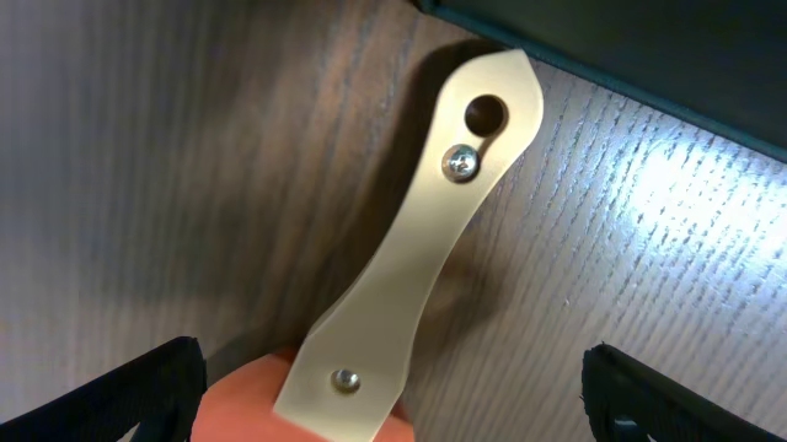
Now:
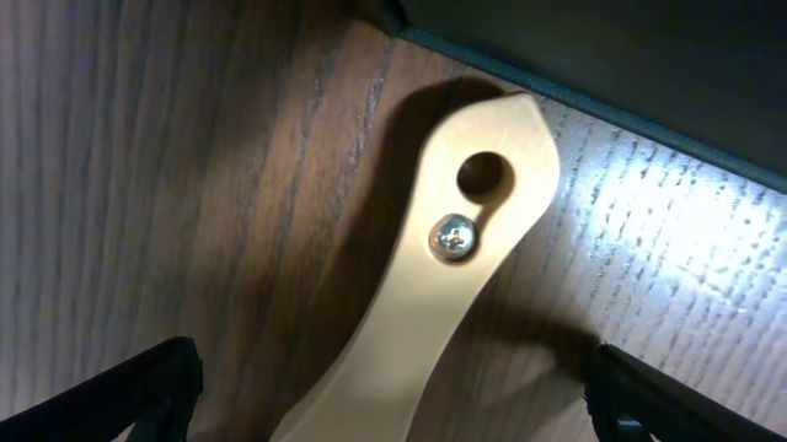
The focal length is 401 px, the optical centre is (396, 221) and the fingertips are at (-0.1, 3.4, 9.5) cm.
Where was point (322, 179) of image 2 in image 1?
[359, 120]
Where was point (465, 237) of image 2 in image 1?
[469, 163]
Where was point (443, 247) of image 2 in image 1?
[452, 170]
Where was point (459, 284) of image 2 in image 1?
[463, 199]
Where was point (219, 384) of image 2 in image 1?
[266, 293]
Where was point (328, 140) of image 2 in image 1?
[365, 88]
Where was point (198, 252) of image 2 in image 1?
[256, 179]
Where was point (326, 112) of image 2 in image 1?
[364, 65]
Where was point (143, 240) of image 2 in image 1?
[214, 168]
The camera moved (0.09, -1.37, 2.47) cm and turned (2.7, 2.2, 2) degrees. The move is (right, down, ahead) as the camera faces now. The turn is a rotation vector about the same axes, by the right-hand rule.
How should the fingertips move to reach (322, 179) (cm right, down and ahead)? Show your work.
Match in image 1: (359, 120)
Lens distortion: small
Corrected for the turn = (359, 120) rotated by (-2.7, -2.2, -2) degrees = (341, 141)
Parallax in y = 141 - 179 = -38 px
Pixels from centre = 141 - 221 = -80 px
Depth = (focal length * move down - pixels from centre * move ahead) / parallax = (401 * (-1.37) - (-80) * 2.47) / (-38) = (-549.37 - (-197.6)) / (-38) = -351.77 / (-38) = 9.3 cm
Right of the camera = (x - centre x) * depth / focal length = (322 - 396) * 9.3 / 401 = -1.7 cm
Down from the camera = (y - centre y) * depth / focal length = (179 - 221) * 9.3 / 401 = -1.0 cm
Offset = (right, down, depth) - fingertips = (-1.7, -1.0, 9.3) - (-0.1, 3.4, 9.5) = (-1.6, -4.4, -0.2) cm
Would the fingertips close on that exact spot? no
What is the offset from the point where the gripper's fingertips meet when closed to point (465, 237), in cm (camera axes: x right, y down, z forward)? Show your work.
Match in image 1: (469, 163)
Lens distortion: small
Corrected for the turn = (469, 163) rotated by (-2.7, -2.2, -2) degrees = (451, 180)
Parallax in y = 180 - 237 = -57 px
Pixels from centre = 180 - 221 = -41 px
Depth = (focal length * move down - pixels from centre * move ahead) / parallax = (401 * (-1.37) - (-41) * 2.47) / (-57) = (-549.37 - (-101.27)) / (-57) = -448.1 / (-57) = 7.9 cm
Right of the camera = (x - centre x) * depth / focal length = (465 - 396) * 7.9 / 401 = 1.4 cm
Down from the camera = (y - centre y) * depth / focal length = (237 - 221) * 7.9 / 401 = 0.3 cm
Offset = (right, down, depth) - fingertips = (1.4, 0.3, 7.9) - (-0.1, 3.4, 9.5) = (1.5, -3.1, -1.6) cm
Would the fingertips close on that exact spot? no
